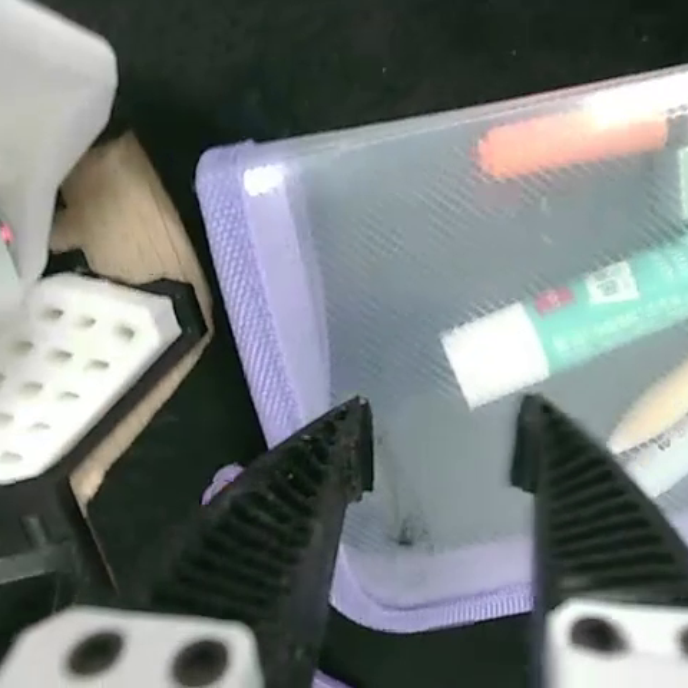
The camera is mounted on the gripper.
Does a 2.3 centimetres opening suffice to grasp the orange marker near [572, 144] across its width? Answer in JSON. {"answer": true}
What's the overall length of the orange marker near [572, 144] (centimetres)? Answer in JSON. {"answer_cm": 4.6}
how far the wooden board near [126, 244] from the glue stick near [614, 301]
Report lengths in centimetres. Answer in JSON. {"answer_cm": 12.6}
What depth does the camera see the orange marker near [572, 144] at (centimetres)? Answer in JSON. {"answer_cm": 15.9}
